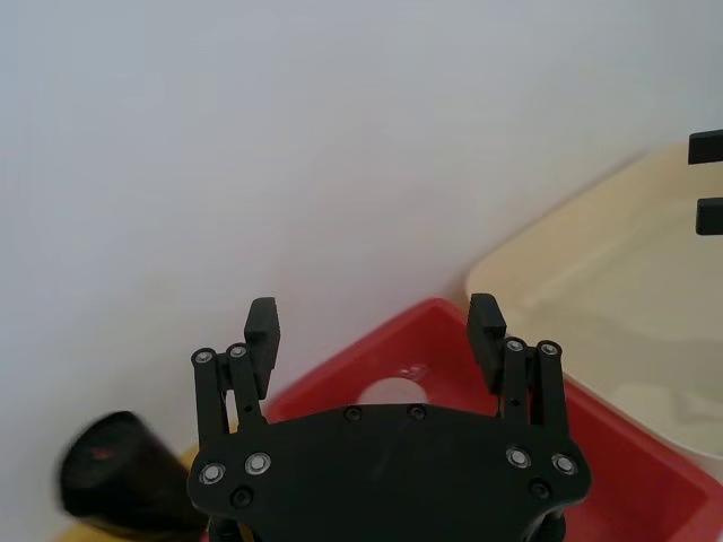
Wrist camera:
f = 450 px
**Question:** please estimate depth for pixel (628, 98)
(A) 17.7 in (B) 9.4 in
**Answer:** A

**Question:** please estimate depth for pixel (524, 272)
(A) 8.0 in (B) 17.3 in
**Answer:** B

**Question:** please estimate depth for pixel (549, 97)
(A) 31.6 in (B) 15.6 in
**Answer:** B

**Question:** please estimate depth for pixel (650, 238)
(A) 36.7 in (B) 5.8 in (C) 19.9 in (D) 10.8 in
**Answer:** C

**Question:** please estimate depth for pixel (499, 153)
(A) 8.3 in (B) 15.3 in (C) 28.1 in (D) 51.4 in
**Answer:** B

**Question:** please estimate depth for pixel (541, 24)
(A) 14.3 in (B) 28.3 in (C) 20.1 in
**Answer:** A

